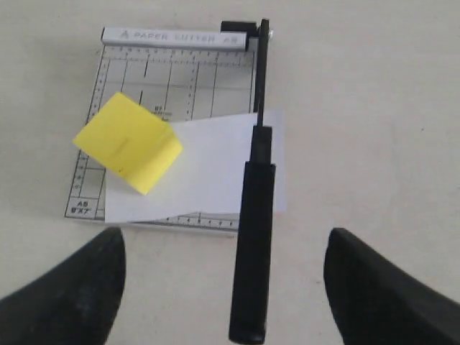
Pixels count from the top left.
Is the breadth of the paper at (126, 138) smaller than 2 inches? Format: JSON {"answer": false}
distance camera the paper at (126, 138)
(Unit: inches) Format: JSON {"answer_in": 11.7}
